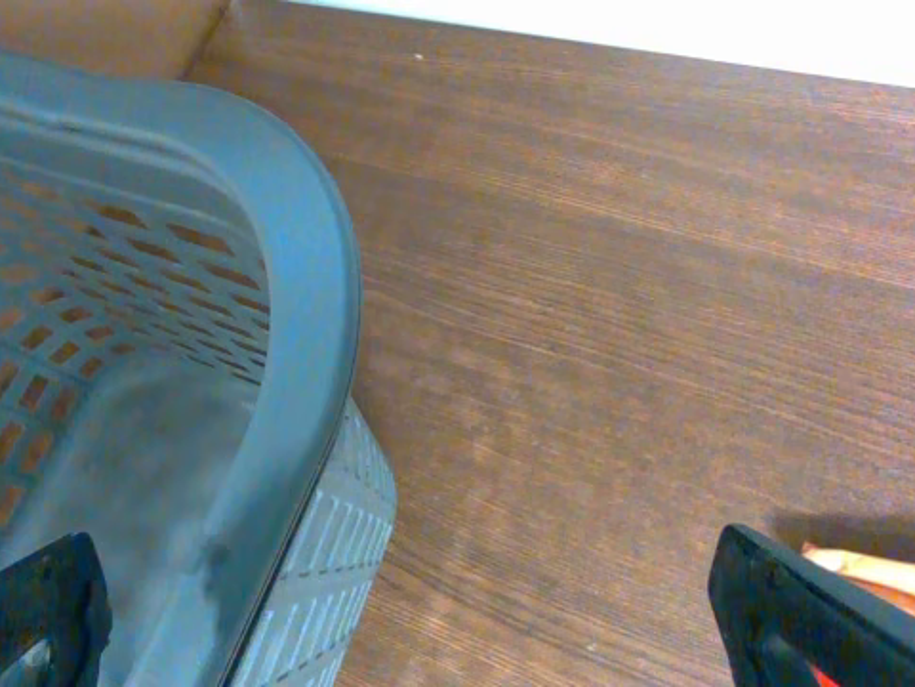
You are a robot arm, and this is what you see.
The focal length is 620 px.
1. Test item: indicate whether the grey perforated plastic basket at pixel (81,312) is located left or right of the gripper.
left
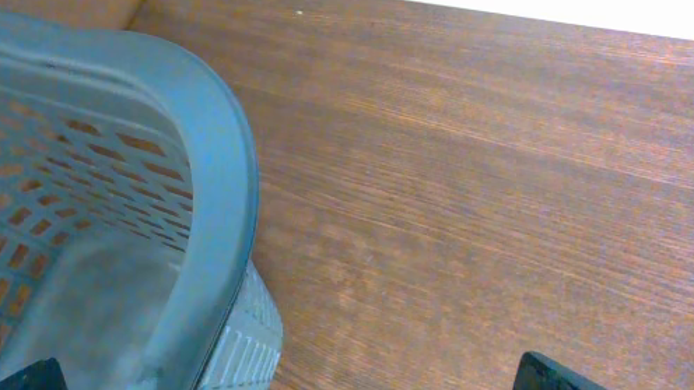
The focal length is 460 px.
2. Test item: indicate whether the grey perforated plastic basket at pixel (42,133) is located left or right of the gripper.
left
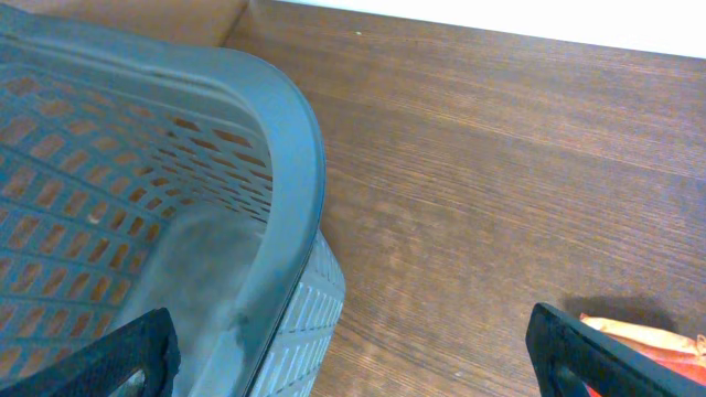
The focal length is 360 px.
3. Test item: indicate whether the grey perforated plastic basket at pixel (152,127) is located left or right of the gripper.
left
